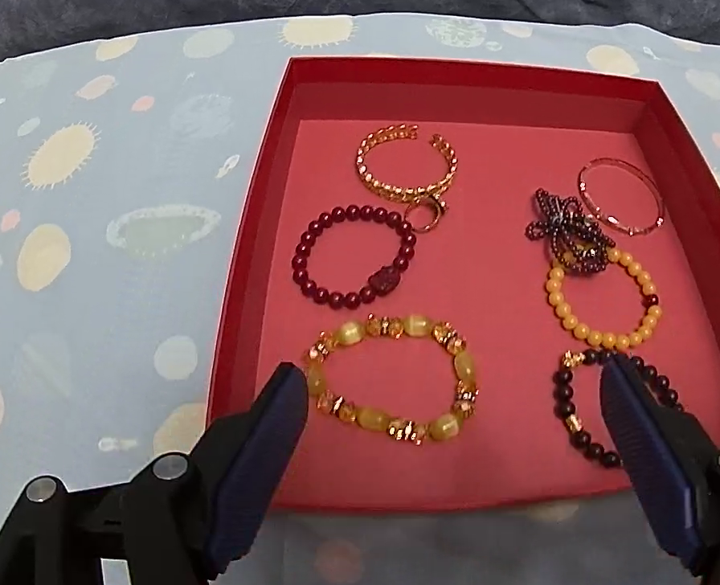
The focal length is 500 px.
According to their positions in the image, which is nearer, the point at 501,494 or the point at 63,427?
the point at 501,494

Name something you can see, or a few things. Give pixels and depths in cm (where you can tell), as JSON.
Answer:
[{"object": "amber bead bracelet", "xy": [603, 302]}, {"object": "shallow red cardboard tray", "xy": [716, 210], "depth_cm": 20.9}]

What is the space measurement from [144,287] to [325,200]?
112 mm

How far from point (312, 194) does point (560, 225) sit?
0.454ft

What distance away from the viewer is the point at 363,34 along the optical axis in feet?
1.21

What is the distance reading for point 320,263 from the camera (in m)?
0.25

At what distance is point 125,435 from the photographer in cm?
20.9

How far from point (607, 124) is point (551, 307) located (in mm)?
153

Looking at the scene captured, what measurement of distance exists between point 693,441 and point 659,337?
171 millimetres

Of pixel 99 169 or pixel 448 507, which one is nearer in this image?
pixel 448 507

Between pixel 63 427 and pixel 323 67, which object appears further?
pixel 323 67

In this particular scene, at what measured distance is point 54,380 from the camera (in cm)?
22.3

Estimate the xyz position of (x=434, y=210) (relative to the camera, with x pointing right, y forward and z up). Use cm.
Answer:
(4.1, 26.7, 4.5)

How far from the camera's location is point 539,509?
0.18 metres

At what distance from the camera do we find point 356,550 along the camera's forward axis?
0.598 ft

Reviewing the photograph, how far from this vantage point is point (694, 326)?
0.22 m

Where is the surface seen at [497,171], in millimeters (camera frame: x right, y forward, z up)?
(81, 281, 72)

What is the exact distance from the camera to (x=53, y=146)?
31.5cm
